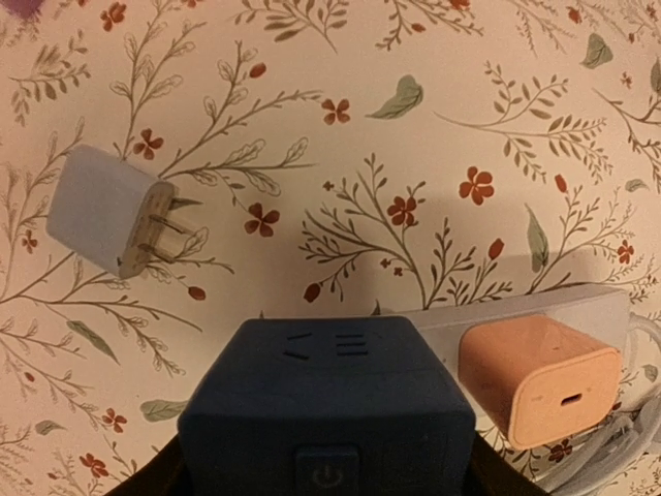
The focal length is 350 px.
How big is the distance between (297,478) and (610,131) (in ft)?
0.689

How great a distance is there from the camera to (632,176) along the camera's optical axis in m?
0.145

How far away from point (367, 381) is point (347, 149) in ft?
0.321

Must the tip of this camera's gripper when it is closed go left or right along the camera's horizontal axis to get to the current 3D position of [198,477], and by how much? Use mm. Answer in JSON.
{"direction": "left", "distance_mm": 26}

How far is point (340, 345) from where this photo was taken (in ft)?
0.287

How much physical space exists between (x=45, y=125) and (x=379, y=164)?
169 millimetres

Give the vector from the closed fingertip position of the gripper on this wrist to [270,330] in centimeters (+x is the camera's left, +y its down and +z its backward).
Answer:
(1.7, -2.8, -0.5)

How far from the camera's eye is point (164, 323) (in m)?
0.143

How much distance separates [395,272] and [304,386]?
8.5 centimetres

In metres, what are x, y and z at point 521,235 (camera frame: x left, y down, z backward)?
(-0.088, -0.003, -0.145)

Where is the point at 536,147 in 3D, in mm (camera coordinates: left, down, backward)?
(-99, -45, -142)

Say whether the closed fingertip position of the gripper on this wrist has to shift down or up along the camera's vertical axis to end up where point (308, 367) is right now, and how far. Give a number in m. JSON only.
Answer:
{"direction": "up", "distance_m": 0.024}

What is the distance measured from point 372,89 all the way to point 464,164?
5.1 cm

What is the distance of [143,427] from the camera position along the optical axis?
0.146m

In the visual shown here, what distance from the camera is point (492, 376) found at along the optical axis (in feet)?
0.299

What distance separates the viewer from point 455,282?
0.476 feet

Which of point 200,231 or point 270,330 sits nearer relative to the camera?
point 270,330

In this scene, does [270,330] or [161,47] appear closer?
[270,330]

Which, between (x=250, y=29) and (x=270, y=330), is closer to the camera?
(x=270, y=330)

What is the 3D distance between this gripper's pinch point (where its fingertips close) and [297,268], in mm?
67

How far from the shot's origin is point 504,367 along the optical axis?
8.6cm

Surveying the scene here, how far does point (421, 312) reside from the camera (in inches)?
5.62

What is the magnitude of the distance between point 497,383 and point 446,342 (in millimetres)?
32

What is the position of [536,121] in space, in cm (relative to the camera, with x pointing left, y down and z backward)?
(-10.0, -5.8, -14.1)

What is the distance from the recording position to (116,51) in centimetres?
13.4
